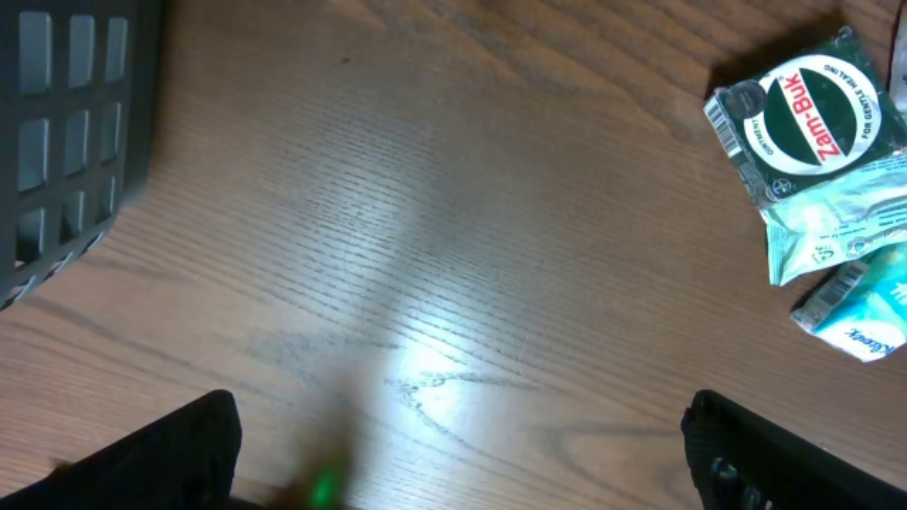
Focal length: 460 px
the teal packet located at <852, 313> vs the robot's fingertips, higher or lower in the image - higher
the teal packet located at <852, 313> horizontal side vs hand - right
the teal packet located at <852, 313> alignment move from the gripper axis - 22.5 cm right, 7.1 cm down
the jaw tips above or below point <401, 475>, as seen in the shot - above
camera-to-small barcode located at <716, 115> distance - 23.0 cm
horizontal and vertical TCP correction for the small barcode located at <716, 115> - 13.2 cm right, 3.5 cm up
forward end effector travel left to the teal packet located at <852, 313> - 14.7 cm
